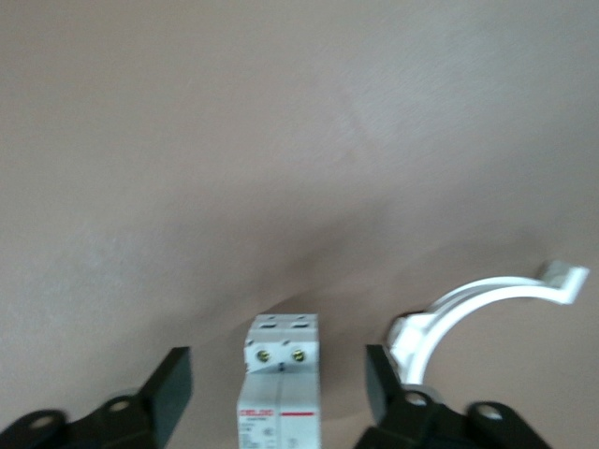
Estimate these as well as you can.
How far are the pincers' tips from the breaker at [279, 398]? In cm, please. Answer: 1.7 cm.
